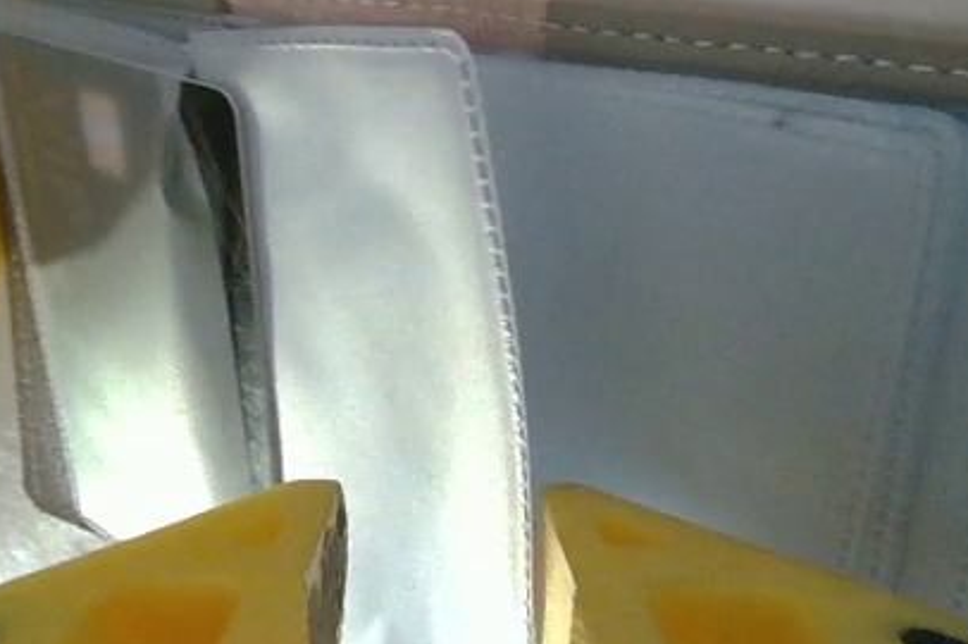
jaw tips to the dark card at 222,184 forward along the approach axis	4.2 centimetres
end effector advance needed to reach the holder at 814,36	1.4 centimetres
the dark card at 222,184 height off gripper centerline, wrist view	up by 1.7 centimetres
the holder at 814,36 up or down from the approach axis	up
